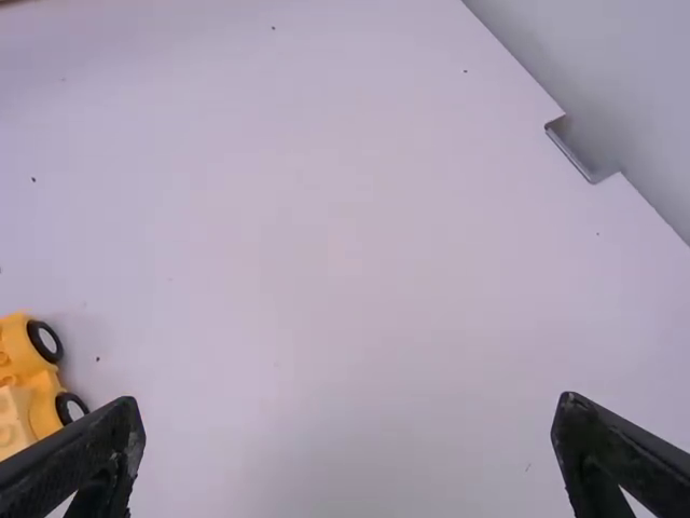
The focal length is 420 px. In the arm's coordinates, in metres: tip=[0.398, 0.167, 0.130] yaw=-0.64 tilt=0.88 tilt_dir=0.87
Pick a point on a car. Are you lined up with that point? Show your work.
Car: at (32, 378)
Spot straight below the gripper: (327, 442)
Offset right in the picture ≈ -0.163 m
Offset up in the picture ≈ 0.031 m
Picture right, in the arm's axes = (cos(yaw), sin(yaw)) = (cos(-0.64), sin(-0.64)) = (0.802, -0.597)
Picture up, in the arm's axes = (-sin(yaw), cos(yaw)) = (0.597, 0.802)
Move = offset right · picture right + offset up · picture up = -0.163 · (0.802, -0.597) + 0.031 · (0.597, 0.802) = (-0.112, 0.122) m
Goal = tip + move = (0.398, 0.167) + (-0.112, 0.122) = (0.286, 0.289) m
Distance to move = √((-0.112)² + 0.122²) = 0.166 m
Lined up (within 0.02 m)? 0.166 ≥ 0.02, so no
